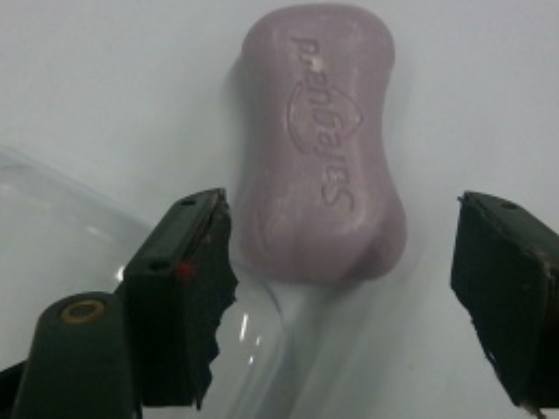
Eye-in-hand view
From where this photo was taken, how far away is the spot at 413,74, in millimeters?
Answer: 171 mm
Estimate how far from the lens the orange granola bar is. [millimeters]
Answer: No orange granola bar visible
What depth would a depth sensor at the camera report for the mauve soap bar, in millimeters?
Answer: 133 mm
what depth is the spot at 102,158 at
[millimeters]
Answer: 174 mm
